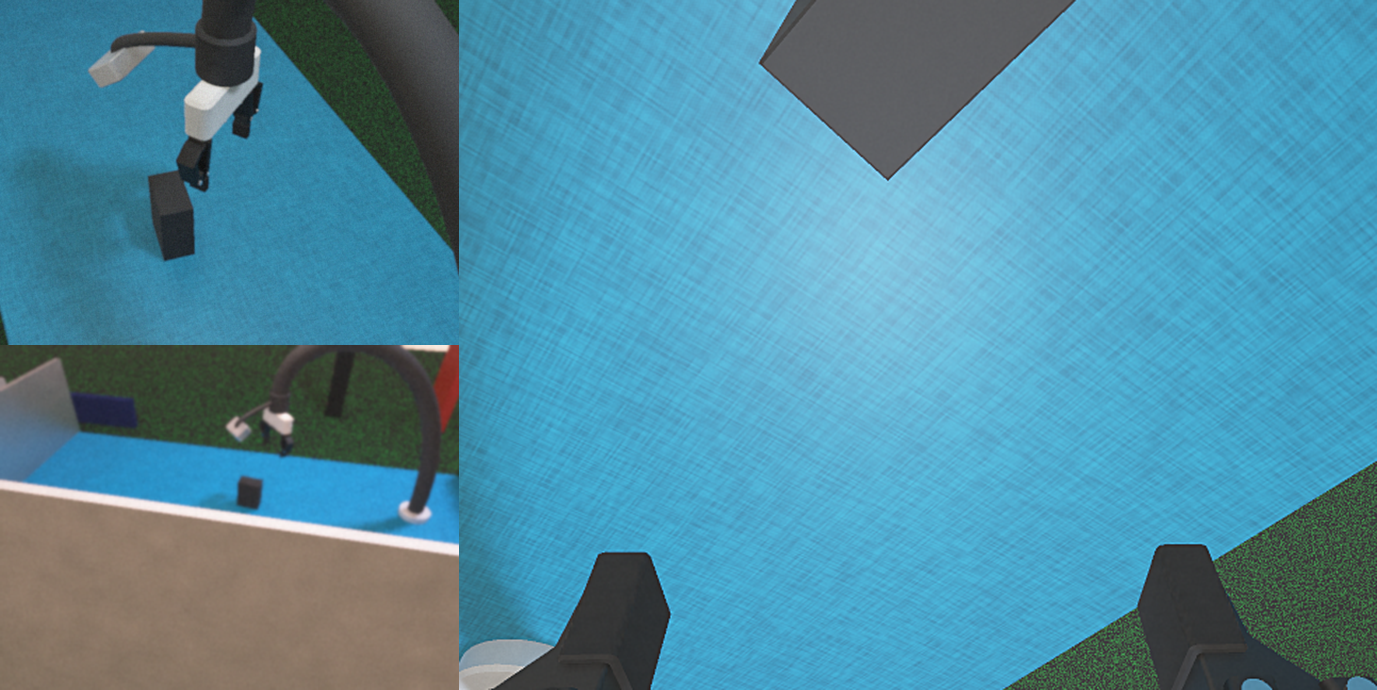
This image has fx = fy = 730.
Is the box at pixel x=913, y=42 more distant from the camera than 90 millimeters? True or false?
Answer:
True.
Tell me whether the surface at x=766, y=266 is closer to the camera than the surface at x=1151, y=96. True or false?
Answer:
False.
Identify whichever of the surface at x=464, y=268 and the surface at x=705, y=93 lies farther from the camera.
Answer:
The surface at x=464, y=268 is deeper.
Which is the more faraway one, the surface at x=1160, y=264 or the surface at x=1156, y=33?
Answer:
The surface at x=1160, y=264 is further away.
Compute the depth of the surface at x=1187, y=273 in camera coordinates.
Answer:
Somewhere near 307 millimeters.
